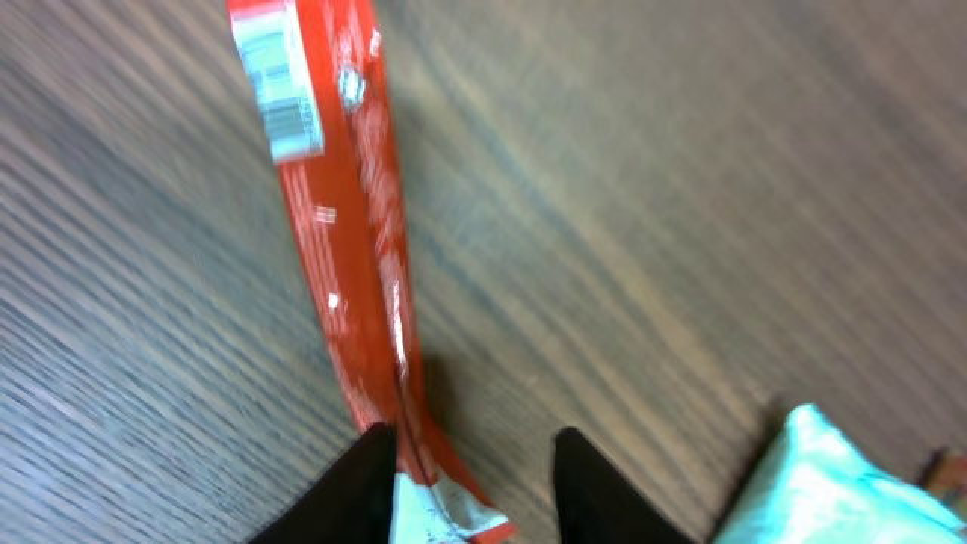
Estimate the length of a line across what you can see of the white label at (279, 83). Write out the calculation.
Physical size ≈ 1.3 cm
Edge pixels: (254, 91), (308, 76)
Apparent size = √((308 - 254)² + (91 - 76)²) = 56 px
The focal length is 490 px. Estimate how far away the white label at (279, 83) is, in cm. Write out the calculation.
Distance = focal length × physical size / apparent size = 490 × 1.3 / 56 = 11.4 cm
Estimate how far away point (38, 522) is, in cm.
12.0
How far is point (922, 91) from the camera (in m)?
0.160
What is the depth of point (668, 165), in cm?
14.4
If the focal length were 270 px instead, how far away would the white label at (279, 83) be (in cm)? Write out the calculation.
Distance = focal length × physical size / apparent size = 270 × 1.3 / 56 = 6.3 cm
